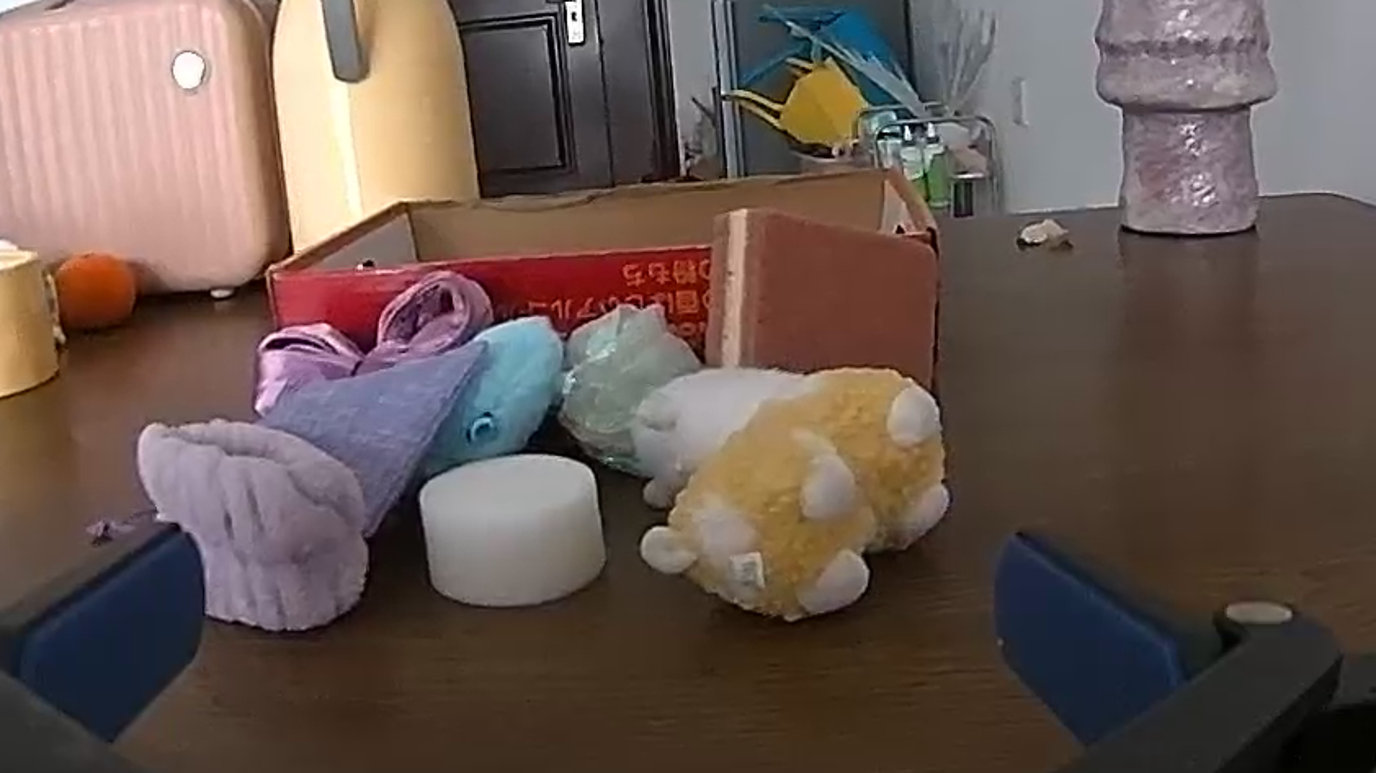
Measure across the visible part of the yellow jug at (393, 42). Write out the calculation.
Real span ~ 13.1 cm
Edge pixels: (275, 58), (458, 34)
Apparent span = sqrt((458 - 275)**2 + (58 - 34)**2) = 185 px
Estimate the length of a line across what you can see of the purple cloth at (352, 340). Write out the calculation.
Real span ~ 11.2 cm
Edge pixels: (257, 374), (486, 295)
Apparent span = sqrt((486 - 257)**2 + (374 - 295)**2) = 242 px
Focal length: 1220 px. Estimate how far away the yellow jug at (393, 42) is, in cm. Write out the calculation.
Distance from the camera = focal length * real span / apparent span = 1220 * 13.1 / 185 = 86.4 cm
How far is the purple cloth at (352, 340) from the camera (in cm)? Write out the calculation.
Distance from the camera = focal length * real span / apparent span = 1220 * 11.2 / 242 = 56.5 cm
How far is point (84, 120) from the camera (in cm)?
87.0
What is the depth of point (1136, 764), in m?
0.072
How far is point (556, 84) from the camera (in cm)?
519.2
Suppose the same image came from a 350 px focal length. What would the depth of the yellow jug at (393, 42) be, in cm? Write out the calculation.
Distance from the camera = focal length * real span / apparent span = 350 * 13.1 / 185 = 24.8 cm
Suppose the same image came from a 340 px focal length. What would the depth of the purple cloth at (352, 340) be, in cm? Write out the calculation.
Distance from the camera = focal length * real span / apparent span = 340 * 11.2 / 242 = 15.7 cm
